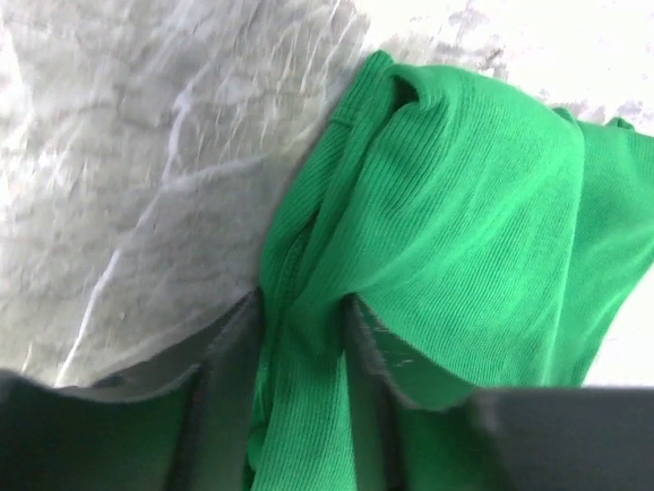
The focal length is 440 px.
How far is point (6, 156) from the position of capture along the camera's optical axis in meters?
0.099

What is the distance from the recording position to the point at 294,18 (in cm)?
11.9

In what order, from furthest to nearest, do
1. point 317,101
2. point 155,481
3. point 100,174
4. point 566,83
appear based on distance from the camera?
1. point 566,83
2. point 317,101
3. point 100,174
4. point 155,481

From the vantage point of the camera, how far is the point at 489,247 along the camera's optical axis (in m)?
0.160

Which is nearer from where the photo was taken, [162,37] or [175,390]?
[175,390]

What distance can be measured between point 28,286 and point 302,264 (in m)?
0.075

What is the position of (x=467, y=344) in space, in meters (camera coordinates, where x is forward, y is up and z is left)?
(0.175, -0.039, -0.055)

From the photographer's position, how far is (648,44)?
20.5 cm

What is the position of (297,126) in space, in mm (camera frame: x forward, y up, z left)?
(132, 36, 9)

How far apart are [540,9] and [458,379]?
0.148 m

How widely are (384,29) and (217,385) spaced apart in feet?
0.364

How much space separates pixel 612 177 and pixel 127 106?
18.1 centimetres

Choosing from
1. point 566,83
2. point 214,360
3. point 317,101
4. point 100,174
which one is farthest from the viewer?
point 566,83

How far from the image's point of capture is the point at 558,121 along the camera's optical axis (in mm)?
154

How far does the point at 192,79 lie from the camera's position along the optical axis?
112mm

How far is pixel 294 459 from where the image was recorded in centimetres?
14.7

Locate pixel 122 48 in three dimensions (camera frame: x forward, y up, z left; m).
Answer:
(0.102, 0.046, 0.048)

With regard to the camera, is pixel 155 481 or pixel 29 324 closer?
pixel 155 481

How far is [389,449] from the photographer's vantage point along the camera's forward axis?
51 millimetres

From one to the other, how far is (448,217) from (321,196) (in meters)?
0.040

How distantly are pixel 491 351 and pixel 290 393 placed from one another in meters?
0.088

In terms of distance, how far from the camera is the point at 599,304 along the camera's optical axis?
0.215 m

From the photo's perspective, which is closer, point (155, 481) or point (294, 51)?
point (155, 481)
